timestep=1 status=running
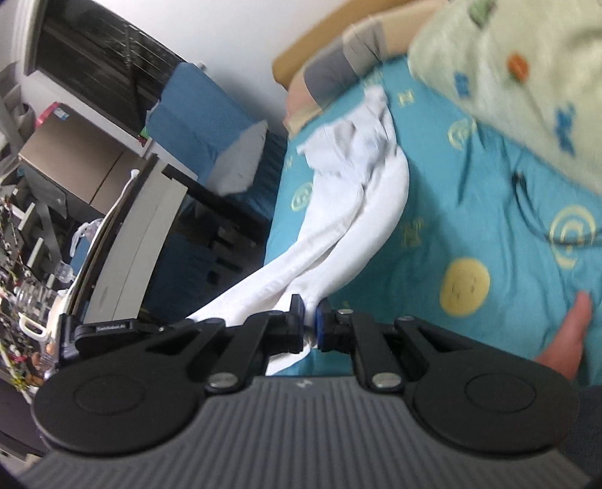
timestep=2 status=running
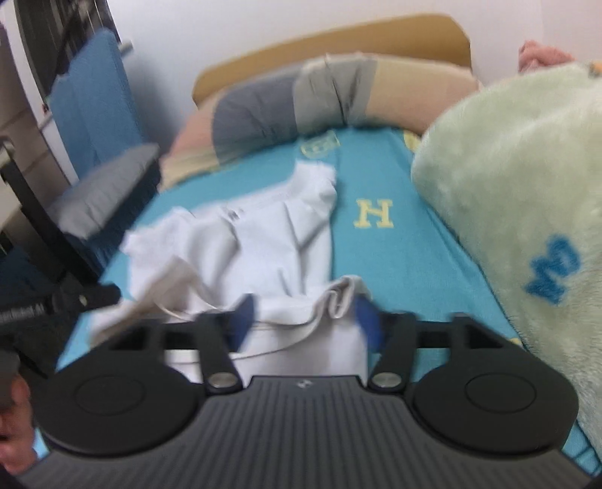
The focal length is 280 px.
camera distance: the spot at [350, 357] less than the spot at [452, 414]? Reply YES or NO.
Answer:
NO.
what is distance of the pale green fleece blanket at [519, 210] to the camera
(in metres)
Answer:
0.15
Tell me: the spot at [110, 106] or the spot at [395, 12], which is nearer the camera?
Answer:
spot at [395, 12]
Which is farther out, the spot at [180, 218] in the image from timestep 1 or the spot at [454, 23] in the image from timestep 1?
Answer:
spot at [180, 218] in the image from timestep 1
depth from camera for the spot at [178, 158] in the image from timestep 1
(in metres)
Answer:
1.69
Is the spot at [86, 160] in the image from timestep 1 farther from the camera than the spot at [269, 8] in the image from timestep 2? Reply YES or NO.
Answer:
YES.
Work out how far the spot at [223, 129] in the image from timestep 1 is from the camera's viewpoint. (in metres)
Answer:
1.29
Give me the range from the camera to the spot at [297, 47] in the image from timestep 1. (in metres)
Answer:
0.99
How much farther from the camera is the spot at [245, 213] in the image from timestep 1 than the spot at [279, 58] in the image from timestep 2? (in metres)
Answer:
0.49
